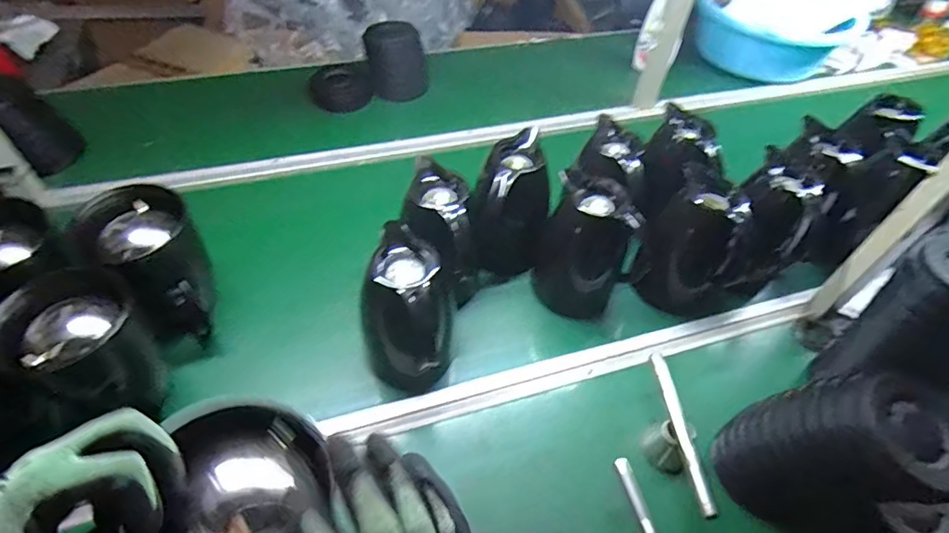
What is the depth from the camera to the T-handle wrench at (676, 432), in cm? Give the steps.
Opposite edges: (650, 355), (715, 517)
Actual size parallel to the image plane ~ 22.2 cm
Size in the image = sqrt((715 - 650)**2 + (517 - 355)**2) = 175 px
Focal length ~ 520 px
Depth = focal length * actual size / size in the image = 520 * 22.2 / 175 = 66.0 cm
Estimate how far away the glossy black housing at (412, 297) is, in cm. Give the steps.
Opposite edges: (408, 227), (398, 391)
Actual size parallel to the image plane ~ 21.9 cm
Size in the image = sqrt((408 - 398)**2 + (391 - 227)**2) = 164 px
Depth = focal length * actual size / size in the image = 520 * 21.9 / 164 = 69.4 cm
